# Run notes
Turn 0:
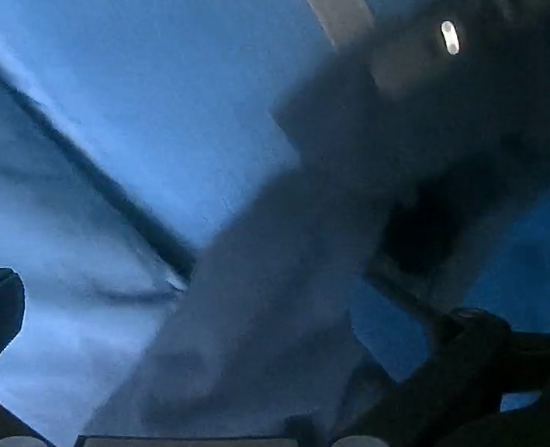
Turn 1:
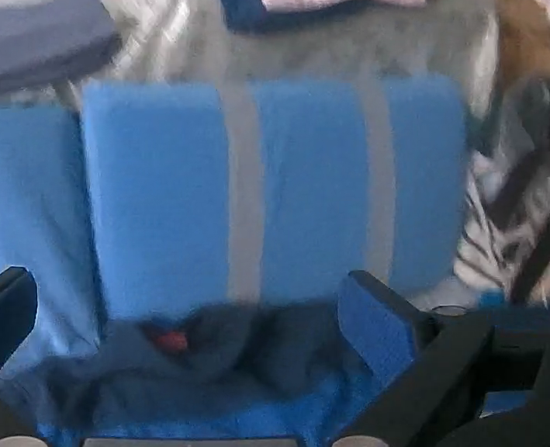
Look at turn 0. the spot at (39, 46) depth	289 millimeters
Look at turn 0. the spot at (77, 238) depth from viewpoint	322 millimeters
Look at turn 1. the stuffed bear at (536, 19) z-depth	1008 millimeters
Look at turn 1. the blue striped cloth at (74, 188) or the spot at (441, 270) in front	the blue striped cloth at (74, 188)
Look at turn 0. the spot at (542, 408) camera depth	71 millimeters
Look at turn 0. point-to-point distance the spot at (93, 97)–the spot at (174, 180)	68 millimeters
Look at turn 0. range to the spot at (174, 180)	338 millimeters
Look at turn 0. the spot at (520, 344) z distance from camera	96 millimeters
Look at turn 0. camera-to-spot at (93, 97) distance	311 millimeters
